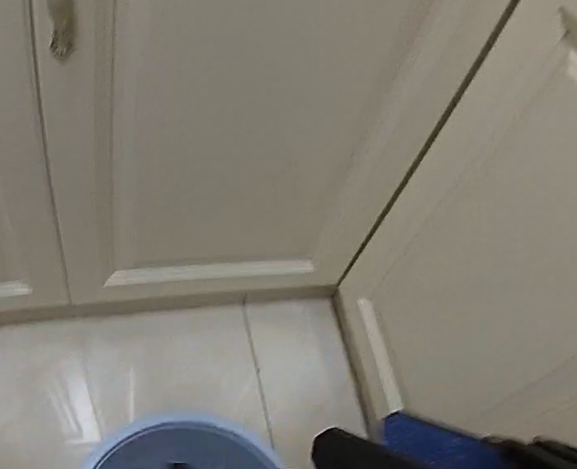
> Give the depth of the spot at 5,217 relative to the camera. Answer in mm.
About 582 mm.
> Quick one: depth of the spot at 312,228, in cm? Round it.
78 cm or so.
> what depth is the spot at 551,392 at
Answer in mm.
Depth: 522 mm.
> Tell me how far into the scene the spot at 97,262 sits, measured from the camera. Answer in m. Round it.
The camera is 0.71 m from the spot at 97,262.
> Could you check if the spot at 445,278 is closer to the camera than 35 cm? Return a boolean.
False
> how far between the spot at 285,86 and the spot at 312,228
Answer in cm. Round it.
Roughly 28 cm.
